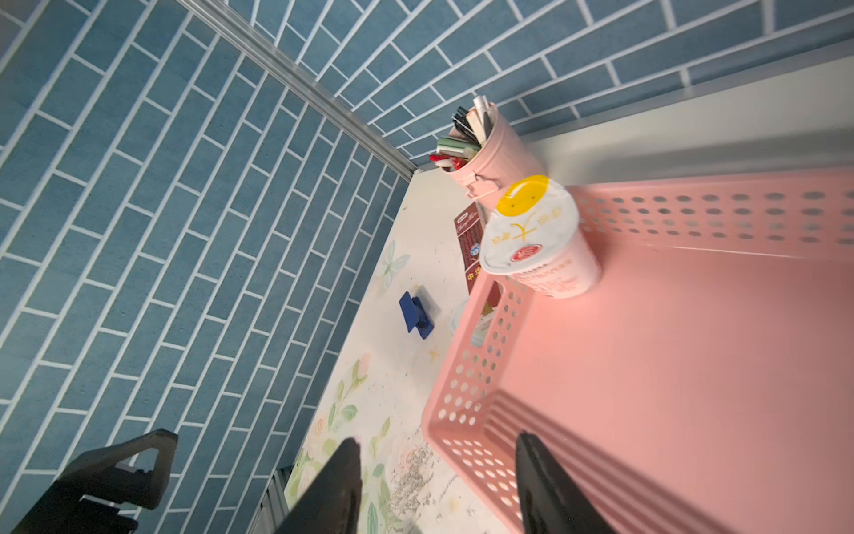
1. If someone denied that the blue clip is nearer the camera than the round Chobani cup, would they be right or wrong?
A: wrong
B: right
B
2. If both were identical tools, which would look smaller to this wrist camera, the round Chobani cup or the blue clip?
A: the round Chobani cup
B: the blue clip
B
